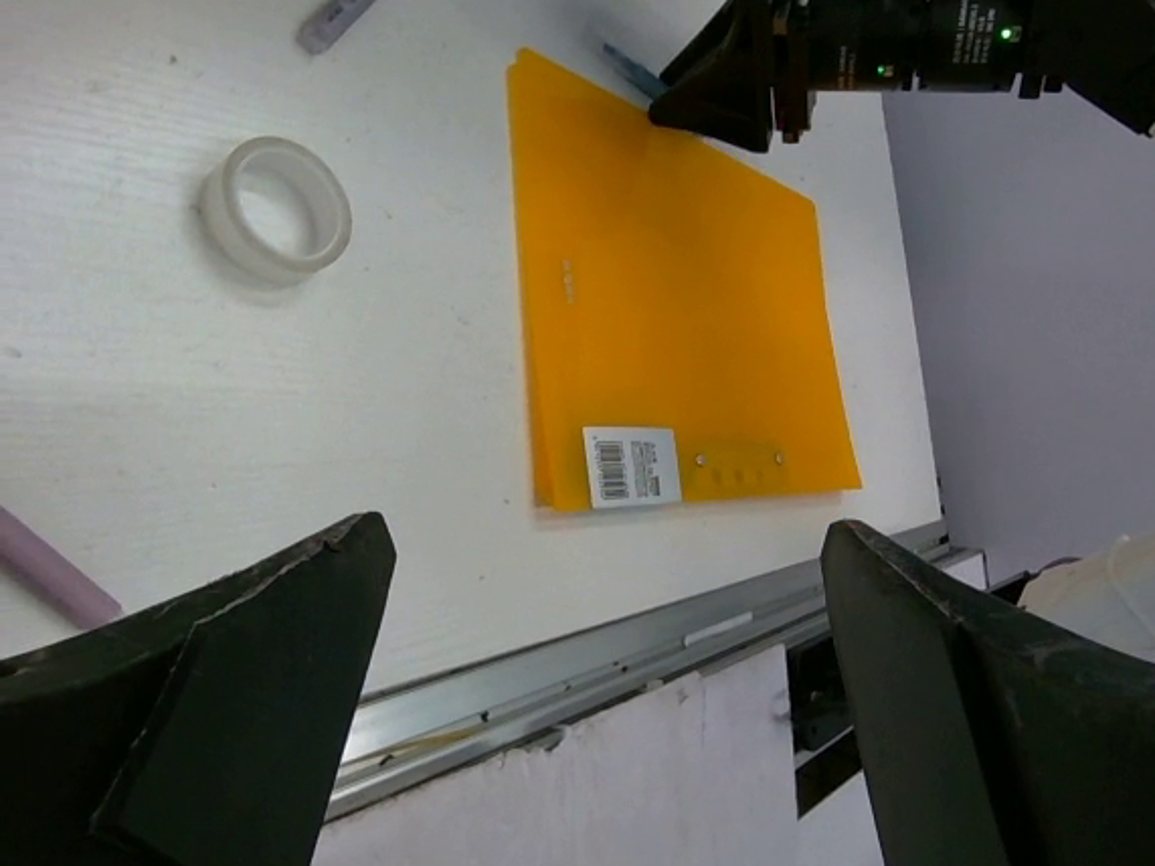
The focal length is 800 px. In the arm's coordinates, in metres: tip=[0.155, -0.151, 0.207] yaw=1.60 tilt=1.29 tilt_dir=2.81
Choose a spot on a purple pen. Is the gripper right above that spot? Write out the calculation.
Purple pen: at (53, 563)
Going straight down, the gripper lands at: (189, 574)
Gap right in the picture ≈ -0.041 m
Gap up in the picture ≈ 0.000 m
Picture right, in the arm's axes = (cos(yaw), sin(yaw)) = (cos(1.60), sin(1.60)) = (-0.029, 1.000)
Picture up, in the arm's axes = (-sin(yaw), cos(yaw)) = (-1.000, -0.029)
Move = gap right * picture right + gap up * picture up = -0.041 * (-0.029, 1.000) + 0.000 * (-1.000, -0.029) = (0.001, -0.041) m
New position = tip + move = (0.155, -0.151) + (0.001, -0.041) = (0.156, -0.192) m
Length of the move = sqrt(0.001^2 + (-0.041)^2) = 0.041 m
Lined up (within 0.02 m)? 0.041 >= 0.02, so no
